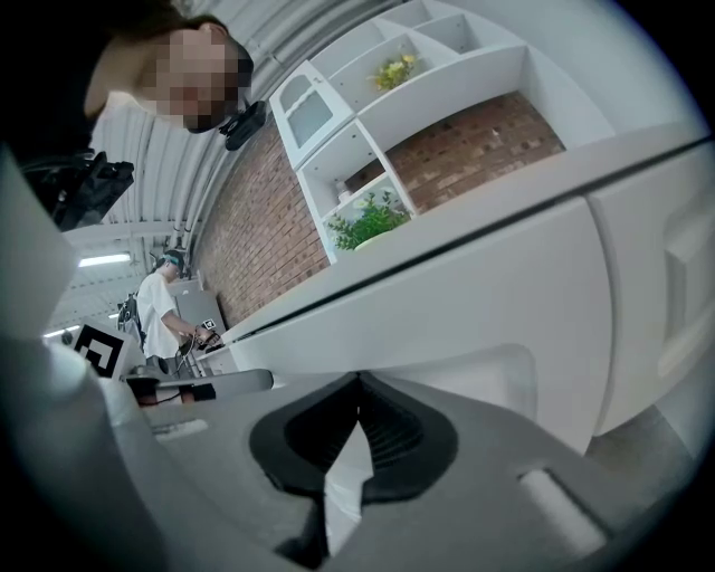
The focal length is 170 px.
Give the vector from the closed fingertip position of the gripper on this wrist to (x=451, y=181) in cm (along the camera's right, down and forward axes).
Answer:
(39.0, -48.3, 46.9)

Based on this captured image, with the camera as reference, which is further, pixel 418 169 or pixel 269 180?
pixel 269 180

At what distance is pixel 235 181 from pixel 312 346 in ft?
6.770

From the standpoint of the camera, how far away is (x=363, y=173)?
725mm

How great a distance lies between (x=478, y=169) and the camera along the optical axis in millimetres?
514

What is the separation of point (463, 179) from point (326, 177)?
561mm

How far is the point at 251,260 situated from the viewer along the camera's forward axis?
51.68 inches

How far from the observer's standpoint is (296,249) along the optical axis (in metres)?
1.033

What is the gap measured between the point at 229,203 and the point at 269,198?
798mm

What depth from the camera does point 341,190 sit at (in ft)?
2.067

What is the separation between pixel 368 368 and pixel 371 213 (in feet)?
0.951

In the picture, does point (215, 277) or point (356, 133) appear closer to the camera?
point (356, 133)

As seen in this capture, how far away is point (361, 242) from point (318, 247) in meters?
0.654

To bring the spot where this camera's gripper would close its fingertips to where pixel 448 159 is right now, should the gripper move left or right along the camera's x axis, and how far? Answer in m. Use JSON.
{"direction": "right", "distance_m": 0.385}

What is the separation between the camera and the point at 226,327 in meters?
1.913

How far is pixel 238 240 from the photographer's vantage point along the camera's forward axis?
4.571ft

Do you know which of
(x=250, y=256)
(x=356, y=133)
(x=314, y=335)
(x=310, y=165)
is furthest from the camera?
(x=250, y=256)

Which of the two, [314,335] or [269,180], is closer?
[314,335]

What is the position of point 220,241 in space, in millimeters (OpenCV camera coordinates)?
(-1612, -523, 1625)

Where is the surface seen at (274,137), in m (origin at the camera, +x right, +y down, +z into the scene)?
(-0.673, -1.191, 1.010)

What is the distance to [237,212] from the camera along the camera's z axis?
1353mm

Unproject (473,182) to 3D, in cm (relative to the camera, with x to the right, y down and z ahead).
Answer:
(46.0, -41.7, 53.8)

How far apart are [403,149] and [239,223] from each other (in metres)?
1.508

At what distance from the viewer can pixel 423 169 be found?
61.5 cm

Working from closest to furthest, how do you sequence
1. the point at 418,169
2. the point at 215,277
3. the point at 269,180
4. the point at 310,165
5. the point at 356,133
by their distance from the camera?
the point at 356,133 < the point at 310,165 < the point at 418,169 < the point at 269,180 < the point at 215,277

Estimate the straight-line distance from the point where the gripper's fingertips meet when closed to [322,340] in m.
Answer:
0.025
